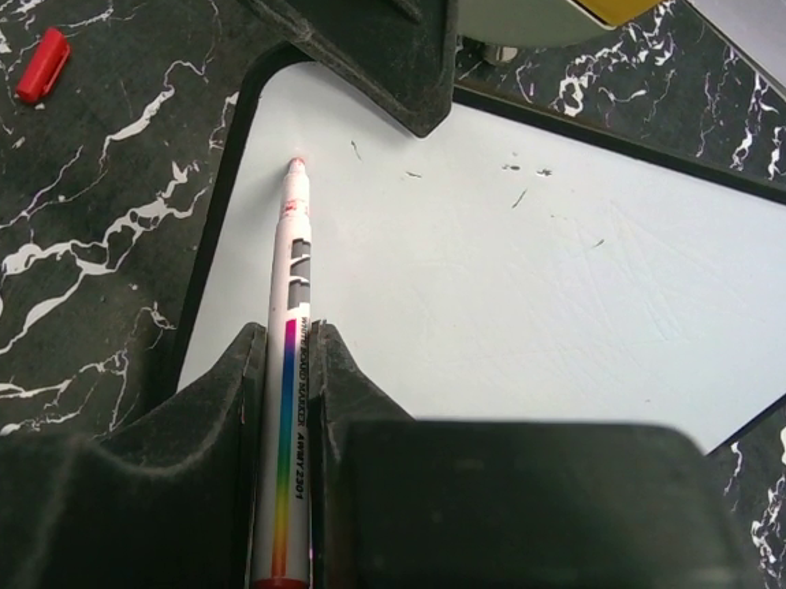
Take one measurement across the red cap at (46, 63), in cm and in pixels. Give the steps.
Real size ~ 4.3 cm
Opposite edges: (26, 103), (61, 35)
Apparent size = sqrt((61 - 26)**2 + (103 - 35)**2) = 76 px
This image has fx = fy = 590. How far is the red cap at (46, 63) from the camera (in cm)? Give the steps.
Distance = focal length * real size / apparent size = 590 * 4.3 / 76 = 33.4 cm
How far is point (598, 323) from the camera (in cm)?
25.2
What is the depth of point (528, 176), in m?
0.202
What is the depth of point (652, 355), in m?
0.269
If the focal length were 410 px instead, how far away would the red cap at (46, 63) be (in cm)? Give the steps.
Distance = focal length * real size / apparent size = 410 * 4.3 / 76 = 23.2 cm
